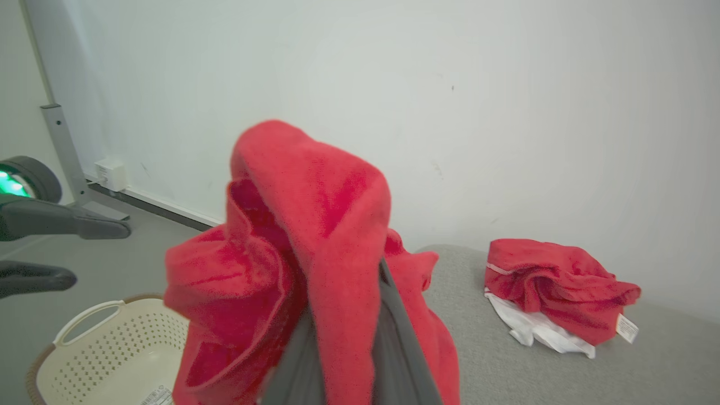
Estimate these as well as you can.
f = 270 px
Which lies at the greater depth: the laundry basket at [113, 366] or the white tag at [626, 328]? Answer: The laundry basket
